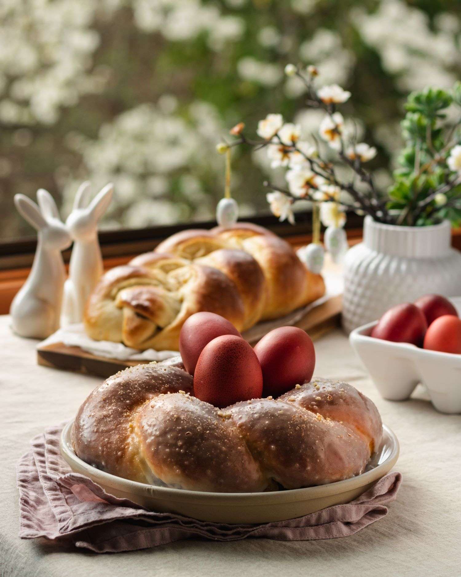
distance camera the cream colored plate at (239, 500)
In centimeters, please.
It's about 80.0 centimeters away.
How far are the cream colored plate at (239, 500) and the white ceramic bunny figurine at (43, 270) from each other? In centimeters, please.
Estimated: 62.6 centimeters.
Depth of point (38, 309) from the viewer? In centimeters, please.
Around 135.7 centimeters.
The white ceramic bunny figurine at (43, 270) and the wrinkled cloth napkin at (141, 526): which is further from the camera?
The farther one is the white ceramic bunny figurine.
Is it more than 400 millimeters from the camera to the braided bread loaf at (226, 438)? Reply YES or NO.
YES
